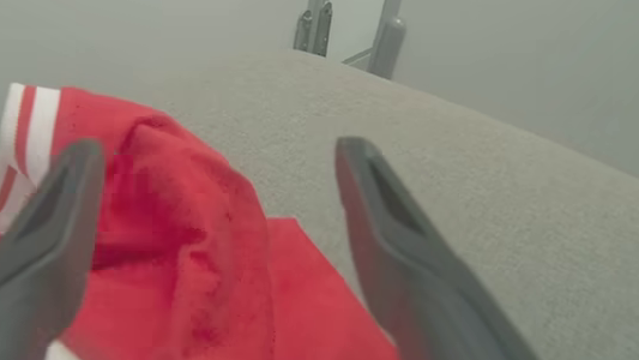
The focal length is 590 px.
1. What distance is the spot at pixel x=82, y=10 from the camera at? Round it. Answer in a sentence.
The spot at pixel x=82, y=10 sits about 67 centimetres away.
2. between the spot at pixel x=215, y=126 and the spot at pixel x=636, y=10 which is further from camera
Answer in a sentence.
That would be the spot at pixel x=636, y=10.
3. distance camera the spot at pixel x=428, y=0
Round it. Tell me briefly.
99 centimetres from the camera.
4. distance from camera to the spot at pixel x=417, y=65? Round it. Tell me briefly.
Approximately 105 centimetres.
